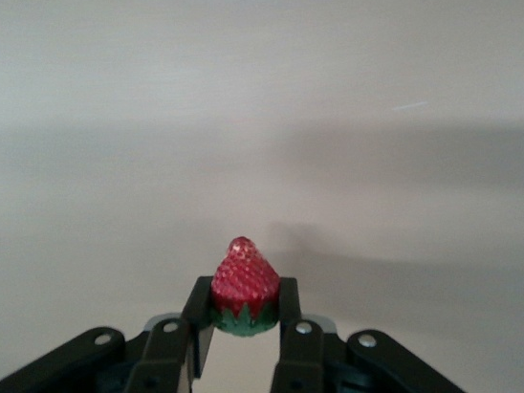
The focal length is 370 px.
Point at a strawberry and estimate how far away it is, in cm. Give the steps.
Location: (246, 282)
Edges: (245, 238), (245, 335)
Apparent size = 335 - 238 = 97 px
Actual size ≈ 3.8 cm
Depth = focal length * actual size / apparent size = 370 * 3.8 / 97 = 14.5 cm
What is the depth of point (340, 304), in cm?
19.4
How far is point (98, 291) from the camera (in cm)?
22.2
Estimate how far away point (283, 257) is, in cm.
19.6
